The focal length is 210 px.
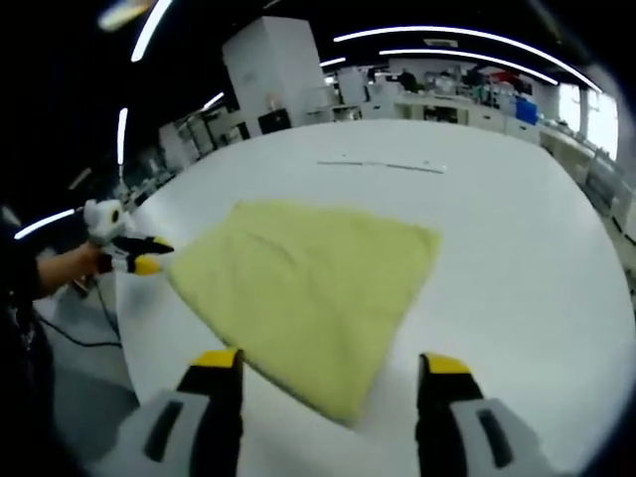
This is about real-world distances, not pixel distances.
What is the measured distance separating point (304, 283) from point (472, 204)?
25.2 cm

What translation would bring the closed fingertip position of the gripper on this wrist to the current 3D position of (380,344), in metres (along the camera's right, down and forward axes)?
(0.028, 0.010, 0.015)

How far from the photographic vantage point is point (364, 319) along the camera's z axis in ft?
0.53

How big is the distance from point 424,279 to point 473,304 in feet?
0.17

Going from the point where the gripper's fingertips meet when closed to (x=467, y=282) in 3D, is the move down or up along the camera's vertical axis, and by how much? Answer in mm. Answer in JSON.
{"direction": "up", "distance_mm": 32}

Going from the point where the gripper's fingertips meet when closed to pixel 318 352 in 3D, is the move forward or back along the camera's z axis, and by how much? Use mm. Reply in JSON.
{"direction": "forward", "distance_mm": 24}

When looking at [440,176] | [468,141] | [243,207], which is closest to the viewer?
[440,176]

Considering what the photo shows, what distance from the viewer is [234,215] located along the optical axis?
355 millimetres

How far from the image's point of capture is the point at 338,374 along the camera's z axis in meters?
0.14

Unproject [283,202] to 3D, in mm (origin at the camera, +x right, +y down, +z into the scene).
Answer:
(-73, -92, 338)

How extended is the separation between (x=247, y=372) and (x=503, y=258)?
0.27 metres

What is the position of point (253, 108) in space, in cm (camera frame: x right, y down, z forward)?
(-103.8, -210.0, 228.3)

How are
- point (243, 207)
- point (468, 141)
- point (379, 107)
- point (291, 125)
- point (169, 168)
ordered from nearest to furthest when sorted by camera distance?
point (243, 207)
point (468, 141)
point (379, 107)
point (291, 125)
point (169, 168)

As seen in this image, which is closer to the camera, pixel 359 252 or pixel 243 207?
pixel 359 252

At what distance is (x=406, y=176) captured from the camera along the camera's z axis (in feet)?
1.09

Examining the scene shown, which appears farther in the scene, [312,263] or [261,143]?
[261,143]

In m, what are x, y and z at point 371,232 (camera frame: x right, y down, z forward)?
(0.049, -0.028, 0.229)

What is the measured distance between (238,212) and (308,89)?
114.15 inches

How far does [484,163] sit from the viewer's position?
0.33 m

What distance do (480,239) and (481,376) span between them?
0.494 feet

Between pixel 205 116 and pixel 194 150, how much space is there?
0.98m

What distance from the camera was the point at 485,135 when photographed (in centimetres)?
48.3

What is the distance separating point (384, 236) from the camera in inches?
8.75

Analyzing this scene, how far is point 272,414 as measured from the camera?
121 millimetres

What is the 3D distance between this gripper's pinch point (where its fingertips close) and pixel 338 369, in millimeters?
29

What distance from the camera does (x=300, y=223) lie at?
27.4cm

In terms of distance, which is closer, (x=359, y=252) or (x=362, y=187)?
(x=359, y=252)
